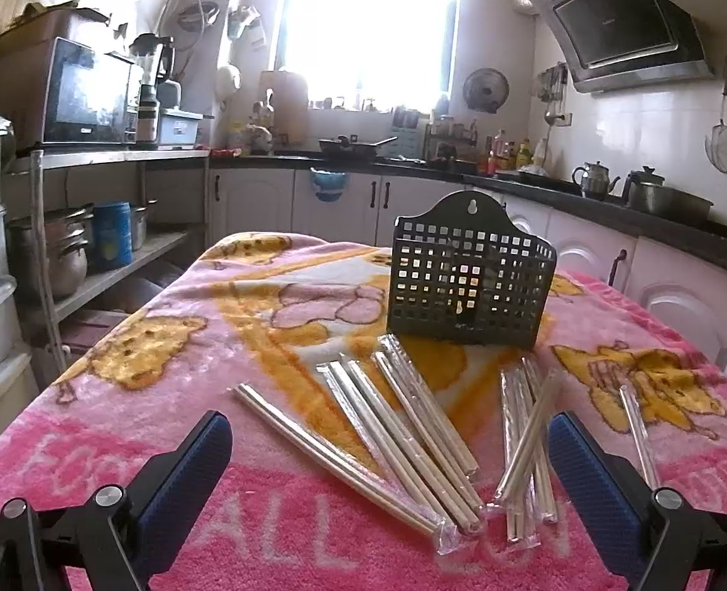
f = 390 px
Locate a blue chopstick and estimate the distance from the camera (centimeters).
I don't see a blue chopstick.
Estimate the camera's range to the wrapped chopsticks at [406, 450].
It's roughly 24.8 centimeters from the lens.
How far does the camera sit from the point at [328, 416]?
I'd say 28.1 centimeters.
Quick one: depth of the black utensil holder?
Somewhere near 40.0 centimeters.
